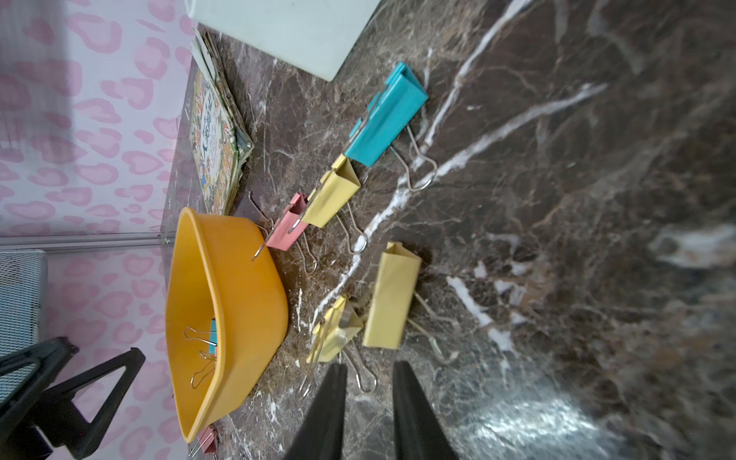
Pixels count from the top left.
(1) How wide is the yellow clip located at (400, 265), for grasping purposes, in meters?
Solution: ~0.021 m
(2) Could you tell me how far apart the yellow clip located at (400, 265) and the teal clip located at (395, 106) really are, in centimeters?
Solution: ~7.8 cm
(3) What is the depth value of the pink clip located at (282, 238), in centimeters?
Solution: ~22.5 cm
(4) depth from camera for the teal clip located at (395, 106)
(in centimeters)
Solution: ~13.4 cm
